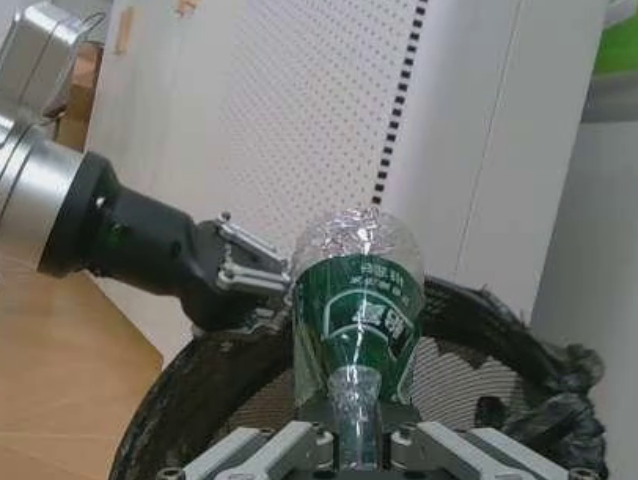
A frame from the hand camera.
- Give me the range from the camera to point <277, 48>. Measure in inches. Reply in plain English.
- It's 37.9 inches away.
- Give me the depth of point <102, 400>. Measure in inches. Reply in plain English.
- 45.5 inches.
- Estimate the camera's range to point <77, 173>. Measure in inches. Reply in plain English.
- Close to 12.7 inches.
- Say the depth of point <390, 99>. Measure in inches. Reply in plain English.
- I'd estimate 27.3 inches.
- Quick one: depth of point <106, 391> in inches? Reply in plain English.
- It's about 47.6 inches away.
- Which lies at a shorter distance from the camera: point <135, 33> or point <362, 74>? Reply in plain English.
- Point <362, 74> is closest.
